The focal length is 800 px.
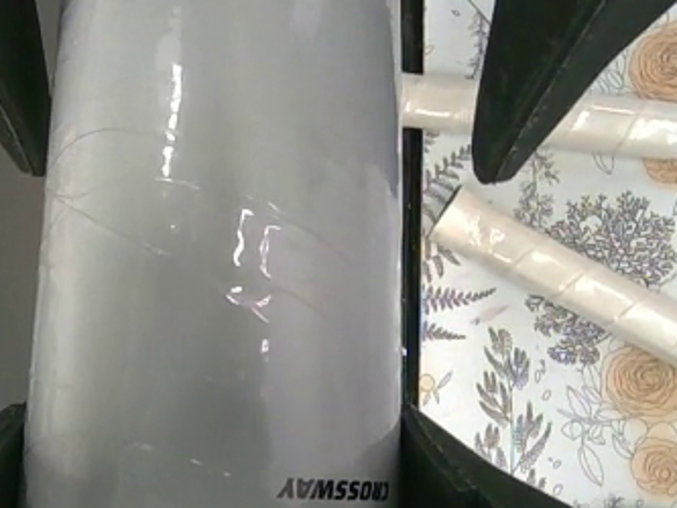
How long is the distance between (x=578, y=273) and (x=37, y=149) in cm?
28.7

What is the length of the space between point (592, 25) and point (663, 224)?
0.968ft

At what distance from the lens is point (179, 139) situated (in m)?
0.115

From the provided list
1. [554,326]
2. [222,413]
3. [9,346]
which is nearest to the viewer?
[222,413]

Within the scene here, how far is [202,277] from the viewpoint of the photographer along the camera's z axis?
11.0 cm

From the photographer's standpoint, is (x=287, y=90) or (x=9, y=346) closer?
(x=287, y=90)

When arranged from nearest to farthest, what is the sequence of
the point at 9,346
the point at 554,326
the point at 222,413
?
the point at 222,413, the point at 554,326, the point at 9,346

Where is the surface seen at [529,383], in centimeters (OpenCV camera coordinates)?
(9.4, 6.5, 41.1)

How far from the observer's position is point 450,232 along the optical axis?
0.391 meters

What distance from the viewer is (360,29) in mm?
132

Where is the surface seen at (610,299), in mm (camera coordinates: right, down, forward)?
(121, 21, 379)

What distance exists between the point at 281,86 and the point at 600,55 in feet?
0.168

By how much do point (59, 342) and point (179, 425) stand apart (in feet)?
0.079

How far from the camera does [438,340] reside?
0.421 metres

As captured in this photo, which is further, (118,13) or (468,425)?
(468,425)

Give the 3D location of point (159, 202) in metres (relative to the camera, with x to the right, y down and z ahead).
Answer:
(-0.026, -0.007, 0.113)

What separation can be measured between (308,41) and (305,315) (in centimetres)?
4.2

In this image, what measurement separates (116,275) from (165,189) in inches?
0.55

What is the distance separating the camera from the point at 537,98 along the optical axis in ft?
0.472

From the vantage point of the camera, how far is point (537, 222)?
41.1 centimetres

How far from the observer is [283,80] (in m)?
0.121

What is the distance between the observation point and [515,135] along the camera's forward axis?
0.153 metres

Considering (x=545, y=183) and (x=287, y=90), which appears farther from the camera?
(x=545, y=183)
